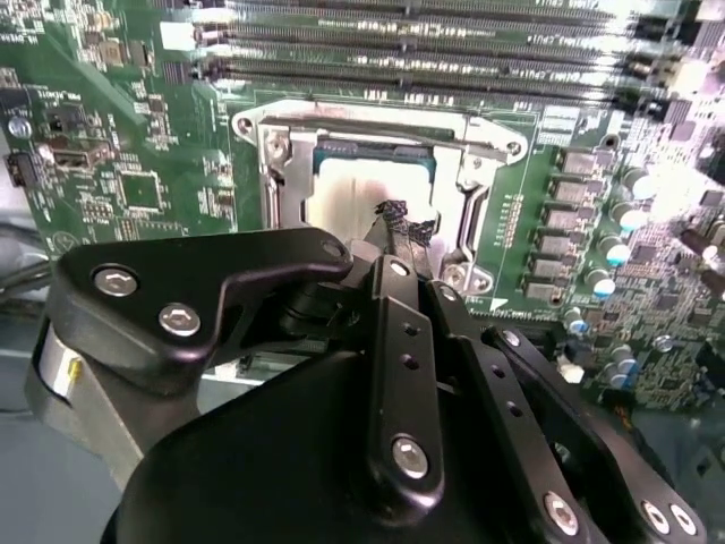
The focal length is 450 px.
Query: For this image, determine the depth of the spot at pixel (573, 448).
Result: 9.4 centimeters
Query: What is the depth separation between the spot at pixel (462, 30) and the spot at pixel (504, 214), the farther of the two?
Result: 3.2 centimeters
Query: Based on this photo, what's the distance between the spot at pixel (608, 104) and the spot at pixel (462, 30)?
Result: 5.3 centimeters
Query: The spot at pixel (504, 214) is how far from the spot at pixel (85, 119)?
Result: 15.9 centimeters
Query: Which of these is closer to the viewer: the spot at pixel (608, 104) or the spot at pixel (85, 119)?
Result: the spot at pixel (608, 104)
